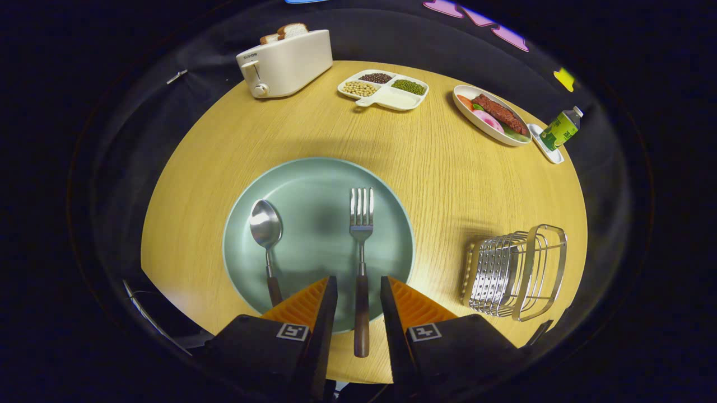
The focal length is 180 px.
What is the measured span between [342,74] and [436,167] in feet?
1.195

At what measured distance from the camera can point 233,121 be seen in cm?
27.7

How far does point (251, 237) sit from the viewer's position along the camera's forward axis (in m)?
0.184

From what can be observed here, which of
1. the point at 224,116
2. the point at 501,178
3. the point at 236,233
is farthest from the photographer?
the point at 224,116

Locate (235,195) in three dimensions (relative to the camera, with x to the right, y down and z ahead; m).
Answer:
(-0.182, -0.022, 0.216)

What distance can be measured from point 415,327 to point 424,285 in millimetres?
127

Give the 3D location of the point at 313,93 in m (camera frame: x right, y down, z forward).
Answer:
(-0.102, -0.277, 0.300)

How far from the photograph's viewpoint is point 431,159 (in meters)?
0.236

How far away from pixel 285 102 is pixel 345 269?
366 millimetres

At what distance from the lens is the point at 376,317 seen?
0.140 metres

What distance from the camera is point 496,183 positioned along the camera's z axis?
8.83 inches

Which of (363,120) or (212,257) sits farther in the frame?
(363,120)

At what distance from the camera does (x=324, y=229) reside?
0.647 feet

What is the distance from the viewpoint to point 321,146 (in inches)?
9.61

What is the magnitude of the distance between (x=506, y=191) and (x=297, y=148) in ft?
1.073

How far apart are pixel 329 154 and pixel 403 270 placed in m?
0.190

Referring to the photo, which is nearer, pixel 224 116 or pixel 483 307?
pixel 483 307

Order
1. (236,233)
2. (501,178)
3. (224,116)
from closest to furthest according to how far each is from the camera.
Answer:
(236,233)
(501,178)
(224,116)

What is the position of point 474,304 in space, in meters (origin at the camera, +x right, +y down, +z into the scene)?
(0.122, 0.120, 0.147)

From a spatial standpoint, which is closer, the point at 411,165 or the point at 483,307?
the point at 483,307

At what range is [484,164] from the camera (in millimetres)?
236

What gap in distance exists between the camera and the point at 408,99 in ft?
0.890

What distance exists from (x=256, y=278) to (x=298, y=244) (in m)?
0.071
